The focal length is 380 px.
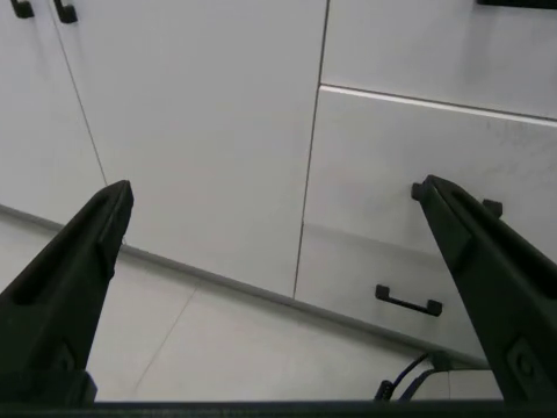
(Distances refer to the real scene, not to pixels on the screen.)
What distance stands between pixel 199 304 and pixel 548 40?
2.241 feet

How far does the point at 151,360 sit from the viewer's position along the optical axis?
27.36 inches

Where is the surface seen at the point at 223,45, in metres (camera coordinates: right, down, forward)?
(-0.068, -0.197, 0.454)

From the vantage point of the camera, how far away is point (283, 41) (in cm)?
43.1

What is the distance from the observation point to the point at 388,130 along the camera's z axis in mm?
456

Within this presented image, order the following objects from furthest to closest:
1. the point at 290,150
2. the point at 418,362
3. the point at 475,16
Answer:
the point at 418,362, the point at 290,150, the point at 475,16

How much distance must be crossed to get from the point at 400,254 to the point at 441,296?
0.330ft

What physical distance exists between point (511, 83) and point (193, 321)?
0.65m

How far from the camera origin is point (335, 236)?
0.58 metres

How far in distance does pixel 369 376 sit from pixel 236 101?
53.7 cm

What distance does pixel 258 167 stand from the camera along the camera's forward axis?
21.46 inches

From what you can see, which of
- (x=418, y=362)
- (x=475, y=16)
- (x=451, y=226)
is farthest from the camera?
(x=418, y=362)

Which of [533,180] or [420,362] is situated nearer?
[533,180]

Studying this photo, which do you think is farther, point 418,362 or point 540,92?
point 418,362

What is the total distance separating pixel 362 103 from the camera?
446 millimetres

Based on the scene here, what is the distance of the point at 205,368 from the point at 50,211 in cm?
47.1

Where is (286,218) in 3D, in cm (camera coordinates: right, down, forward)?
(1.0, 1.5, 59.0)

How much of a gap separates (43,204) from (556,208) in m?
0.88

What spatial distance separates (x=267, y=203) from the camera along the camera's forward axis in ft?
1.91

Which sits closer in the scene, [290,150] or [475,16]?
[475,16]

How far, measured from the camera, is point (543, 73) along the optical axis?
38.4cm

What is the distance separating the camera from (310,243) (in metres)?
0.60

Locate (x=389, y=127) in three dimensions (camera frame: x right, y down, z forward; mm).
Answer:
(128, -96, 454)
